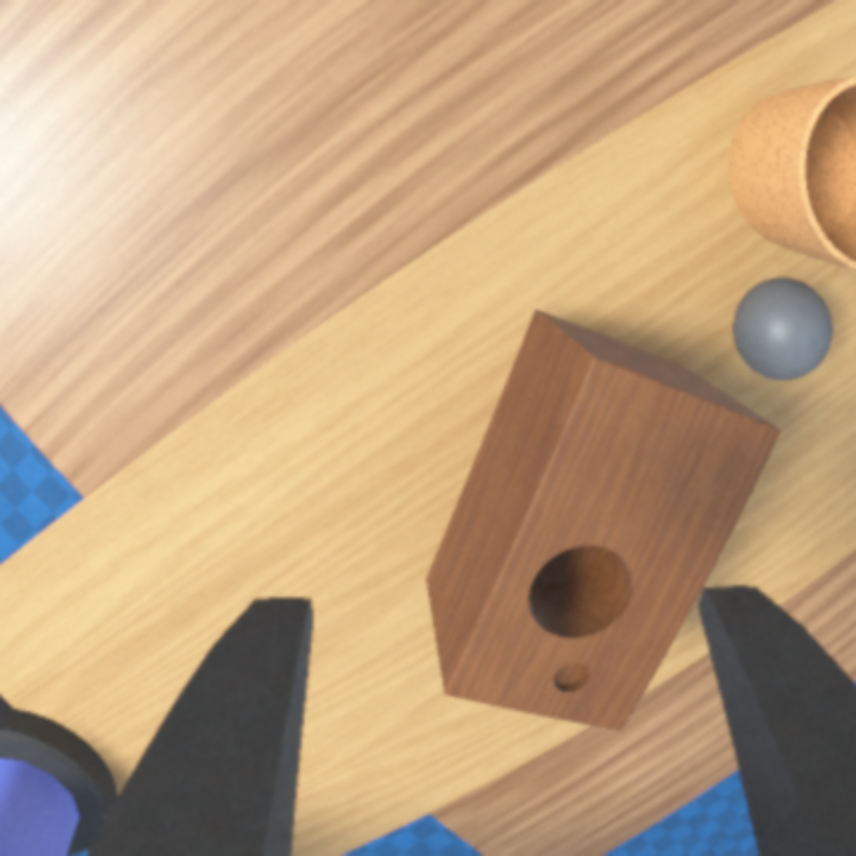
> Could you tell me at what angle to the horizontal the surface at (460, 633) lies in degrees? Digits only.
89
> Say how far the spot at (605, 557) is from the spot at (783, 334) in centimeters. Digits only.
10
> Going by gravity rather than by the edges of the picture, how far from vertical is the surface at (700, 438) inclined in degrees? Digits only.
90
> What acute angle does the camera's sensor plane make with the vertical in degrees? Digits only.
71
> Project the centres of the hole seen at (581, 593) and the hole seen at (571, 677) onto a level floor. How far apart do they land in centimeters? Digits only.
3
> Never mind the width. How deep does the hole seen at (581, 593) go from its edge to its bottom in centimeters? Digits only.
4
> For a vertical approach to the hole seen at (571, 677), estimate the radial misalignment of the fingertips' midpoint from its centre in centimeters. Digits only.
11
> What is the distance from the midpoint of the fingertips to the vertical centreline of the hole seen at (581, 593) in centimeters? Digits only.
8
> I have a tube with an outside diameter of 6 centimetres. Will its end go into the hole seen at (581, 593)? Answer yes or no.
No.
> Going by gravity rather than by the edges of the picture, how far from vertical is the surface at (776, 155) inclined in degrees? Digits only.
1
